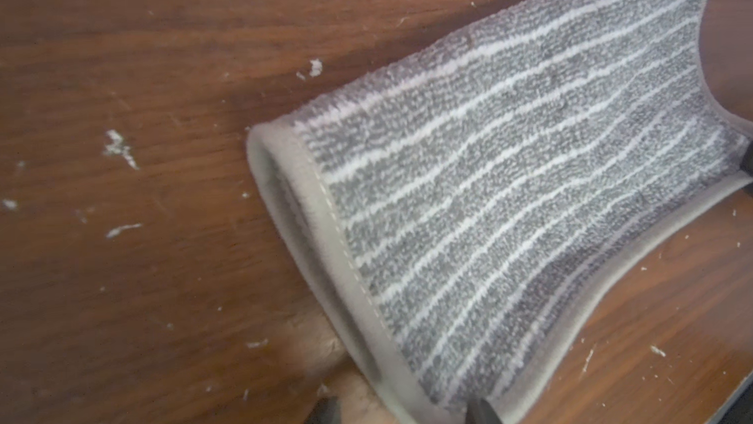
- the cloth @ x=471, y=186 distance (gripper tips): 6.6cm
